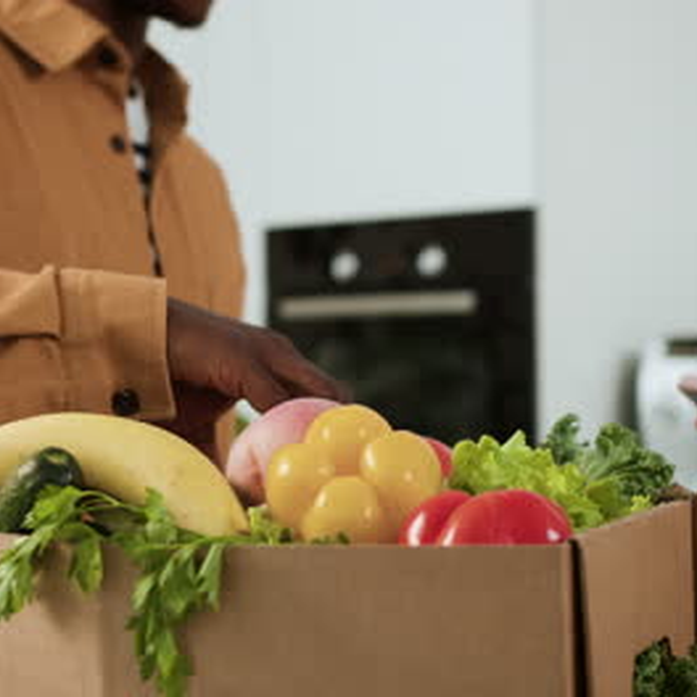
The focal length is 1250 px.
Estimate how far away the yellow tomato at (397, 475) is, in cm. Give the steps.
Edges: (371, 440), (415, 511)
Physical span ≈ 4.5 cm
Apparent span = √((415 - 371)² + (511 - 440)²) = 84 px
Depth = focal length × physical span / apparent span = 1250 × 4.5 / 84 = 67.0 cm
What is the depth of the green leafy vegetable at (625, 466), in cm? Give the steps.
Edges: (596, 432), (668, 492)
Physical span ≈ 5.6 cm
Apparent span = √((668 - 596)² + (492 - 432)²) = 94 px
Depth = focal length × physical span / apparent span = 1250 × 5.6 / 94 = 74.5 cm
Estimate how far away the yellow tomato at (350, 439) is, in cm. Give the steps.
Edges: (380, 414), (333, 472)
Physical span ≈ 4.3 cm
Apparent span = √((380 - 333)² + (472 - 414)²) = 75 px
Depth = focal length × physical span / apparent span = 1250 × 4.3 / 75 = 71.7 cm
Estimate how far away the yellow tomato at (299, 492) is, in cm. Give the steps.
Edges: (316, 446), (271, 516)
Physical span ≈ 4.5 cm
Apparent span = √((316 - 271)² + (516 - 446)²) = 83 px
Depth = focal length × physical span / apparent span = 1250 × 4.5 / 83 = 67.8 cm
